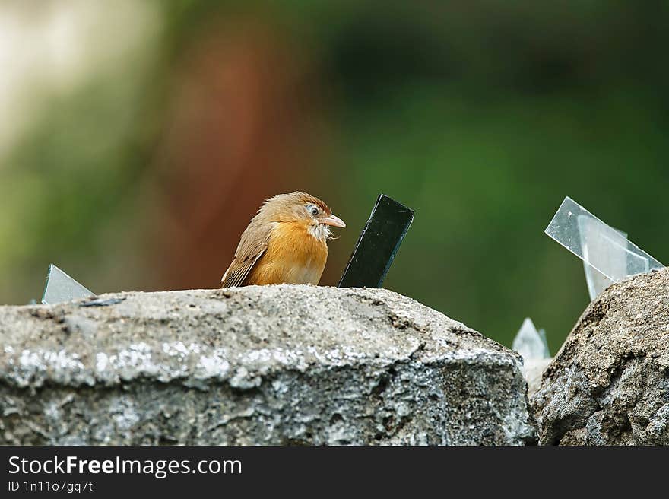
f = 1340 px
Which is nearer to us in this shot, the clear glass shard at (598,247) or the small orange bird at (284,243)?
clear glass shard
How far does point (632,428) lie from the point of view of this shot in millimeters? Just the number.
749
Is it point (279,420) or the dark glass shard at (377,244) that's farther from the camera?
dark glass shard at (377,244)
Is point (425,325) less than 600mm out from the lens?
no
How far off is point (324,404) from whoever took this picture in millimeters? Just the number.
678
Now find how far the dark glass shard at (377,244) is from the small orange bird at (284,243). In millimeters, please. Just the number.
235
